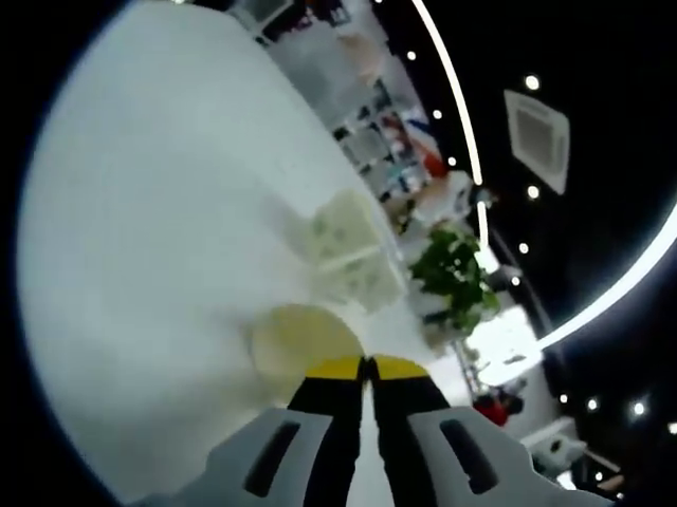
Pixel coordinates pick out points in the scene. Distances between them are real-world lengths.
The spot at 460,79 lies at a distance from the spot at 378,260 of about 4415mm.
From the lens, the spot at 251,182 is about 210mm away.
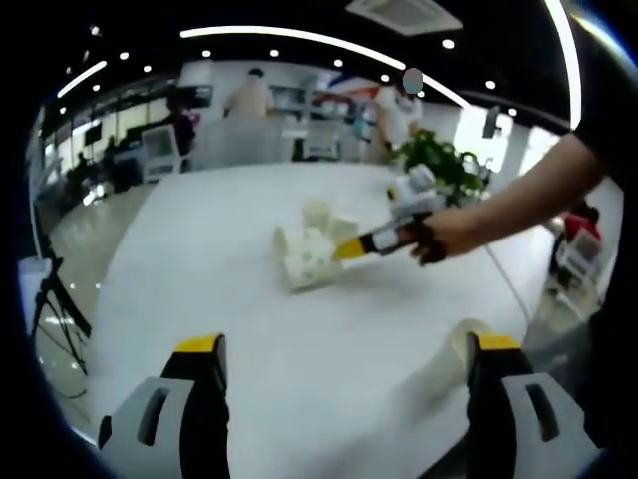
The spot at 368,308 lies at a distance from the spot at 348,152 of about 2515mm.
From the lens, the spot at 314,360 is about 239mm away.
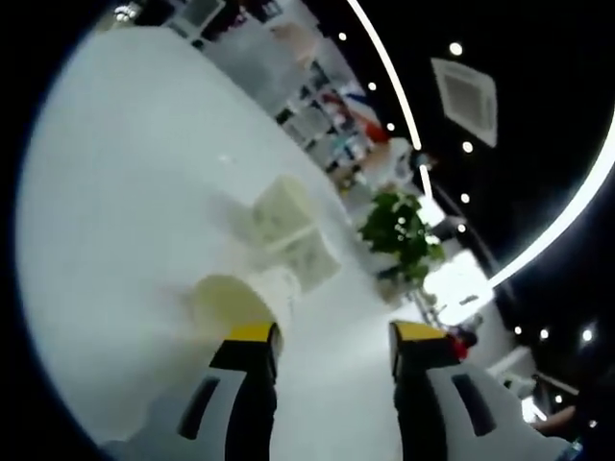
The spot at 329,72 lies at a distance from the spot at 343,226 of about 4814mm.
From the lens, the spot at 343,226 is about 795mm away.
